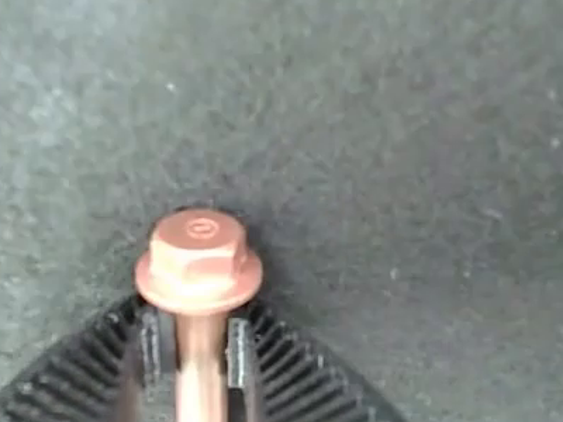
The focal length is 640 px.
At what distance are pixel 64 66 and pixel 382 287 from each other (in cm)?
7.8

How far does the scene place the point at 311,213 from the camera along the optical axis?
0.424 ft

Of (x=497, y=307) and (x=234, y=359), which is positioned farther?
(x=497, y=307)

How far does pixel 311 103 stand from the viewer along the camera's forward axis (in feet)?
0.389

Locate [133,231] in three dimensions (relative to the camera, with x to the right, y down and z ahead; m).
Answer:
(-0.030, 0.004, 0.130)

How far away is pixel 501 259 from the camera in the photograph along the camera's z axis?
13.6cm

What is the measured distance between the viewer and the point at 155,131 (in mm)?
120

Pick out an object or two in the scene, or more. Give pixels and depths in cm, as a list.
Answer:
- copper bolt (200, 266): 10.9 cm

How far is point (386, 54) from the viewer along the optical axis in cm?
11.5

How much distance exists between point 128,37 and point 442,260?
7.7 cm

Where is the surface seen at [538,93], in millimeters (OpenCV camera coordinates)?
(46, -21, 119)

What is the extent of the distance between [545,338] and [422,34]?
0.245 feet

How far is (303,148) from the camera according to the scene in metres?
0.123

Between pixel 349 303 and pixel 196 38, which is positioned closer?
pixel 196 38

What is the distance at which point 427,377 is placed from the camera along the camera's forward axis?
15.1 centimetres

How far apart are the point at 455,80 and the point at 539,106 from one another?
0.017 metres

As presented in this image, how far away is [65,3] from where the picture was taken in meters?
0.108
